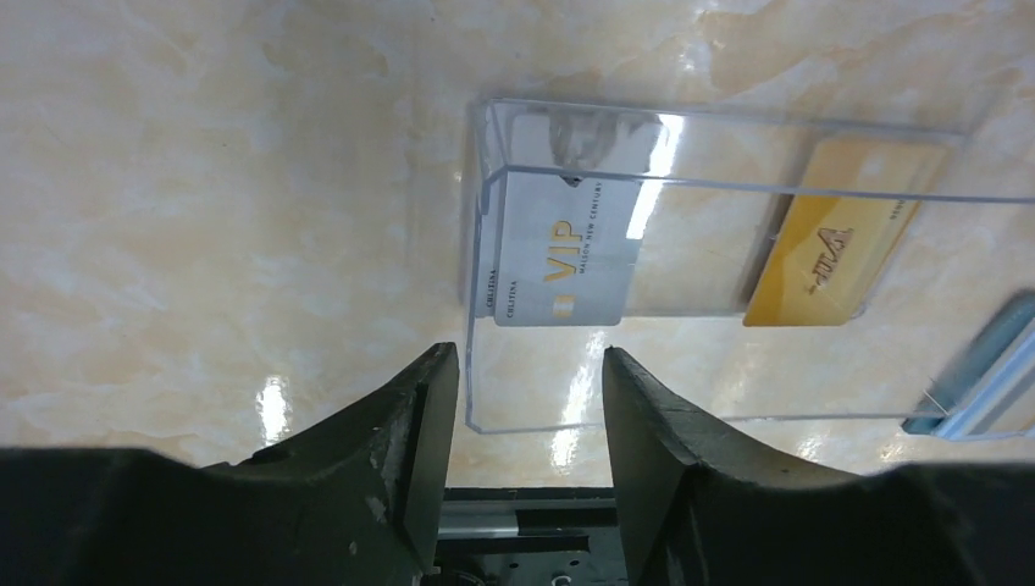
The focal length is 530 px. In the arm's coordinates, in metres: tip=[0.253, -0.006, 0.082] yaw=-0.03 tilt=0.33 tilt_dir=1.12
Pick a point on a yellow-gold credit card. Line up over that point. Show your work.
Yellow-gold credit card: at (839, 237)
Where the gripper would land: (502, 247)
Offset right in the image ≈ 0.142 m
Offset up in the image ≈ -0.003 m
Image right, in the arm's axes = (cos(yaw), sin(yaw)) = (cos(-0.03), sin(-0.03)) = (1.000, -0.030)
Image up, in the arm's axes = (-sin(yaw), cos(yaw)) = (0.030, 1.000)
Move = offset right × image right + offset up × image up = 0.142 × (1.000, -0.030) + (-0.003) × (0.030, 1.000) = (0.142, -0.007) m
Goal = tip + move = (0.253, -0.006) + (0.142, -0.007) = (0.395, -0.013) m
Length of the move = √(0.142² + (-0.007)²) = 0.142 m
Lined up already (within 0.02 m)? 0.142 ≥ 0.02, so no
